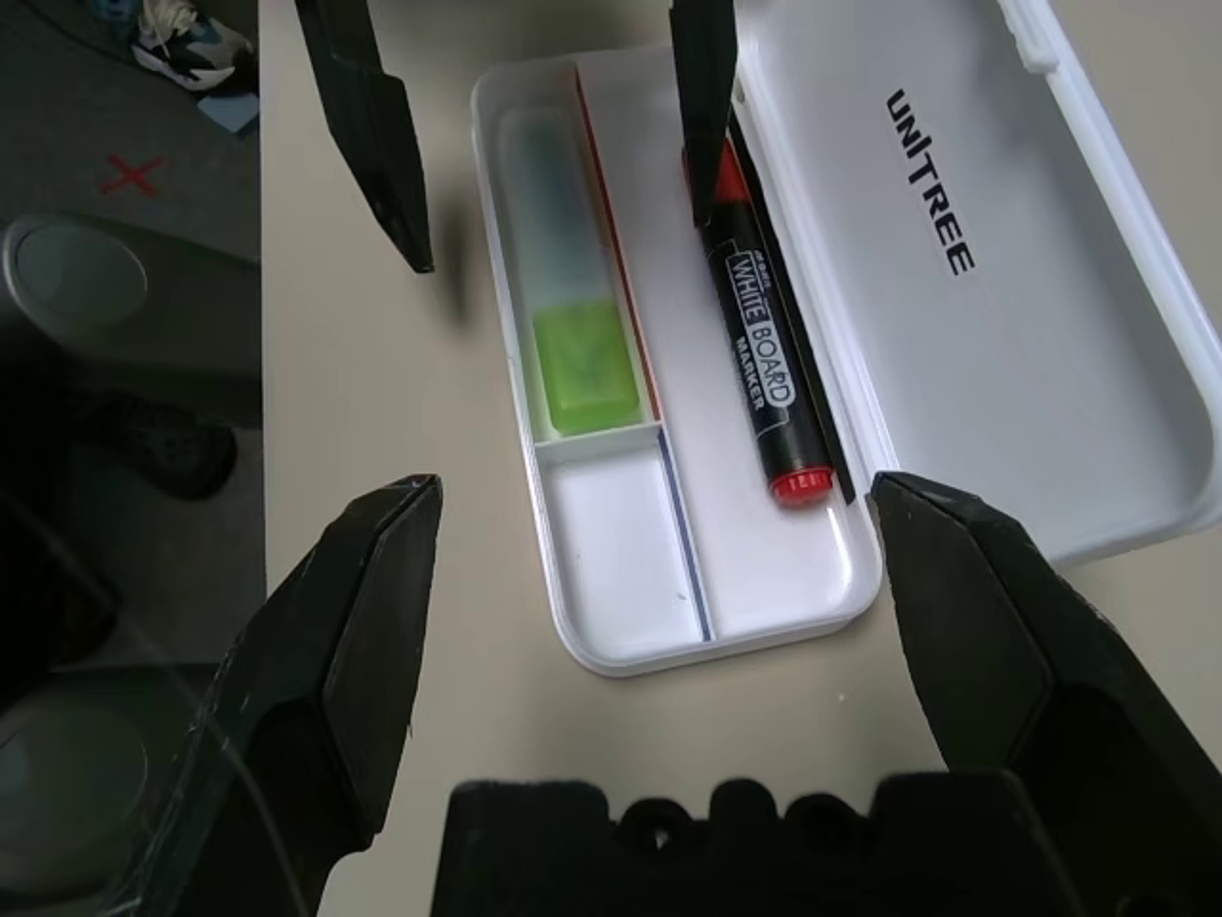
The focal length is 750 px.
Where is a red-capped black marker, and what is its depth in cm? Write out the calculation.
Pixel: (795, 457)
Endpoints: (730, 333), (783, 317)
Apparent span = √((783 − 730)² + (333 − 317)²) = 55 px
Physical span ≈ 1.6 cm
Depth = focal length × physical span ÷ apparent span = 750 × 1.6 ÷ 55 = 21.8 cm
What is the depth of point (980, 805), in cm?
5.9
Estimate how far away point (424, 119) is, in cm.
25.2
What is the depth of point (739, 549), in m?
0.20
